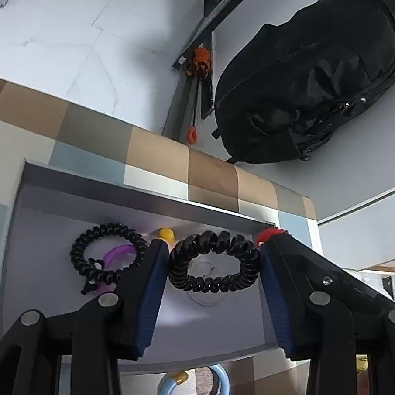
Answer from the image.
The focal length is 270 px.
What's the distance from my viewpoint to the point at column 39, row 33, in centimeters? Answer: The camera is 66.5 centimeters from the point at column 39, row 33.
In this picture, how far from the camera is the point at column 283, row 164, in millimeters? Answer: 575 millimeters or so.
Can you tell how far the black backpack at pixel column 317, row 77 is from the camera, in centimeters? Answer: Around 35.9 centimeters.
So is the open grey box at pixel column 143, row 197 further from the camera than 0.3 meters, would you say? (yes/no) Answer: no
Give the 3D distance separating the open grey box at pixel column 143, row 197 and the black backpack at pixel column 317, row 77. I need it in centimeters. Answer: Just about 35.3 centimeters.
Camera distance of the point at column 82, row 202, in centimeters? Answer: Roughly 15.1 centimeters from the viewpoint.
